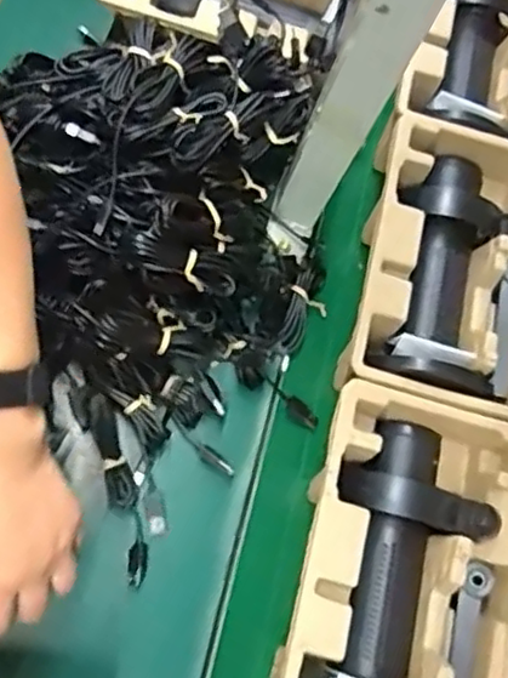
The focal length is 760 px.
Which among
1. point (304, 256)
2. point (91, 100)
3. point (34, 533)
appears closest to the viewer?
point (34, 533)

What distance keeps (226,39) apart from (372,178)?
0.210 meters

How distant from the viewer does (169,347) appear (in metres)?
0.561

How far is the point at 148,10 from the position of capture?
0.595 metres

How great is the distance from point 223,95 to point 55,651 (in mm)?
425

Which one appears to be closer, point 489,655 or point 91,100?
point 489,655

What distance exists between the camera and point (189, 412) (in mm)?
612

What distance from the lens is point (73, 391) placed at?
588 millimetres

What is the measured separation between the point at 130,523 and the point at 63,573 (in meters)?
0.111

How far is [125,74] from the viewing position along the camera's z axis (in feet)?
1.865

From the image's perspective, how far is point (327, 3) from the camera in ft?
2.156

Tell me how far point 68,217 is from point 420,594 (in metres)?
0.368

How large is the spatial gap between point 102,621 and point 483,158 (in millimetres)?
471

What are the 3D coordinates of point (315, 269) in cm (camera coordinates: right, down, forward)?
(5.3, -6.1, 65.8)

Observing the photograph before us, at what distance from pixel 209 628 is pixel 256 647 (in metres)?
0.056

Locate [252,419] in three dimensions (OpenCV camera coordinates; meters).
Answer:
(-0.002, 0.063, 0.618)

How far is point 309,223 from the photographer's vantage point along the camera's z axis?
66.8 cm

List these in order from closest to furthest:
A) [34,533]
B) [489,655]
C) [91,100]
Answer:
[34,533]
[489,655]
[91,100]

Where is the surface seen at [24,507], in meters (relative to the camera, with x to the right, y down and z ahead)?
(-0.131, 0.095, 0.437)

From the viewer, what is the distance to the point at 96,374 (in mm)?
585

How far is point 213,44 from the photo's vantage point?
1.902ft

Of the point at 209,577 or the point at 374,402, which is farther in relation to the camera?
the point at 209,577

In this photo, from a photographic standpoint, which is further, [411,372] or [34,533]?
[411,372]
